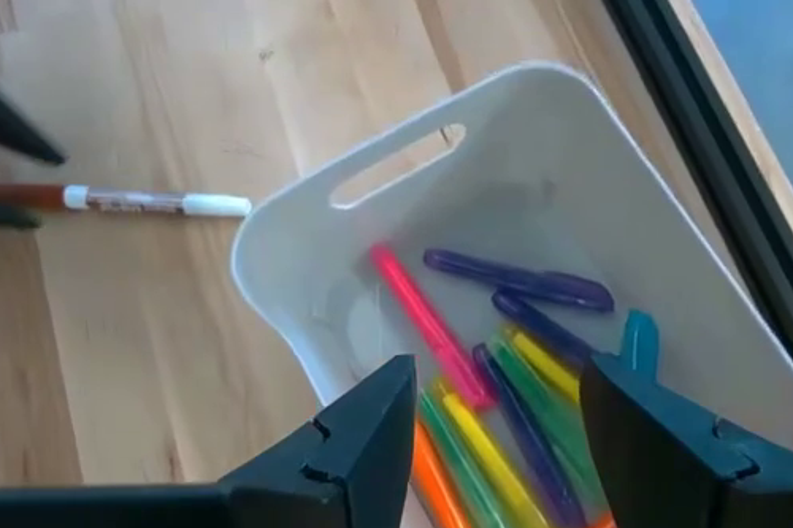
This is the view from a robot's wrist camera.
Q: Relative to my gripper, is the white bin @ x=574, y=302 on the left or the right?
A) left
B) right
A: B
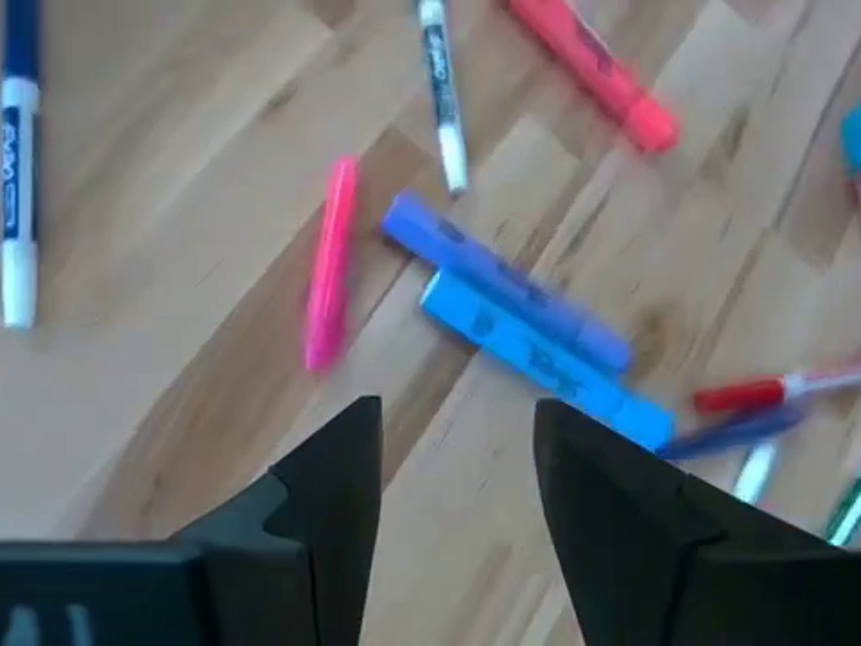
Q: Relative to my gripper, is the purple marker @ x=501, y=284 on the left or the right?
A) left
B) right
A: B
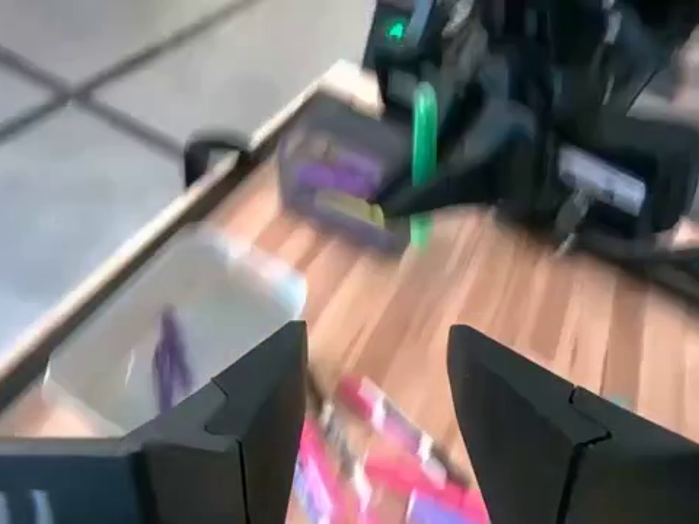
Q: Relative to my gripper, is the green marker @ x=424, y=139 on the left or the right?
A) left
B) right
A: B
